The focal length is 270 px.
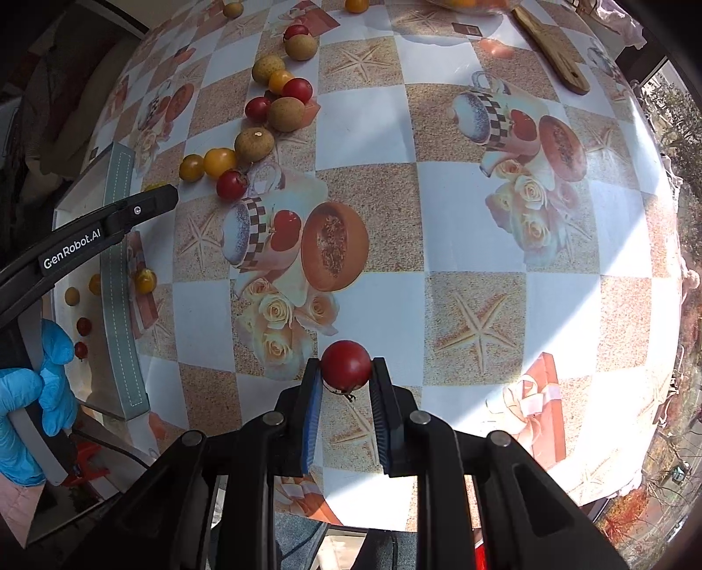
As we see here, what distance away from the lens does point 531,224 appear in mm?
128

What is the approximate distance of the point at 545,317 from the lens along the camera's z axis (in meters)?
0.128

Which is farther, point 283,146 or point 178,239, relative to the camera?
point 178,239

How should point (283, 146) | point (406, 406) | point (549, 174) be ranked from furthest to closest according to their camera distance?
point (283, 146)
point (549, 174)
point (406, 406)

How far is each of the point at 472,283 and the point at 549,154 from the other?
4.30 inches

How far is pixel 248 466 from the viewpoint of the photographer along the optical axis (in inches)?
2.11

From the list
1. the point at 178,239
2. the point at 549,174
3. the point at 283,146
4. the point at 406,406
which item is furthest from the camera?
the point at 178,239

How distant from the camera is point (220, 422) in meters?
0.184

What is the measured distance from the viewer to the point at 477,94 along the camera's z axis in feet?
0.421

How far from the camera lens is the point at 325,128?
15.4cm

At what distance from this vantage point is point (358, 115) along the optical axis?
0.487 feet

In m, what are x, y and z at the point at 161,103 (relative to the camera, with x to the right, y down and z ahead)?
(-0.212, -0.227, 0.194)

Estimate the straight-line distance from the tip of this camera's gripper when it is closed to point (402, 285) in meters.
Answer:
0.058

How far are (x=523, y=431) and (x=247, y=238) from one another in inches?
8.82

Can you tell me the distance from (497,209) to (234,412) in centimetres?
22.5

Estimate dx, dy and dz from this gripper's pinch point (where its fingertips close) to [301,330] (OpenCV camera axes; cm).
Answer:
(-2.8, -1.8, 3.4)

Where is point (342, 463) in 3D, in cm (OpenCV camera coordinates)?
(-0.2, 11.1, 16.0)

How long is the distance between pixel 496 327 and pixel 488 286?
24 mm

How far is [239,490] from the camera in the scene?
1.79 inches

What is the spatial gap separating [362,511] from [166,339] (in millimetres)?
210

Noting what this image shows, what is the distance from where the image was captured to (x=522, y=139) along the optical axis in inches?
4.88

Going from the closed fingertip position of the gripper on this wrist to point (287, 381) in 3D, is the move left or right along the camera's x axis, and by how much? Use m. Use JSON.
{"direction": "left", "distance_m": 0.038}

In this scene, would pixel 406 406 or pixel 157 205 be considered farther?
pixel 157 205

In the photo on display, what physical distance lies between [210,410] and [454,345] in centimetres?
18.7

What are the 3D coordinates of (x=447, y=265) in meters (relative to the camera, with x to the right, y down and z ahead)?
(0.057, -0.019, 0.142)

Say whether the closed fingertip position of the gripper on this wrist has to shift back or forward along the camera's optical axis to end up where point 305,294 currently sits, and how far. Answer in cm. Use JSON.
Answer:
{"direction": "forward", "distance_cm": 3.3}
